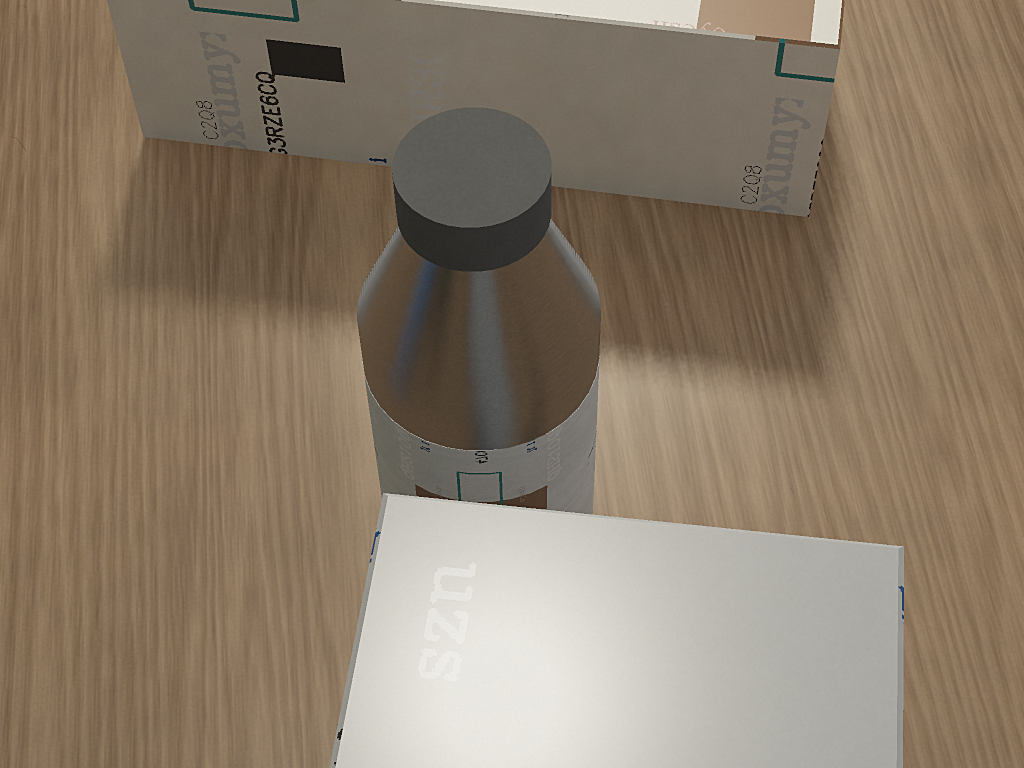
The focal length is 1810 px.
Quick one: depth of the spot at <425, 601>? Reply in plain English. 8.3 inches.
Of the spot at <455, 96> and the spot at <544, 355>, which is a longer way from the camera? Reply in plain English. The spot at <455, 96>, I'd say.
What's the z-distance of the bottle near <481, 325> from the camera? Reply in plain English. Roughly 13.8 inches from the viewpoint.
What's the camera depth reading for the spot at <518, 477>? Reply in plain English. I'd estimate 15.2 inches.
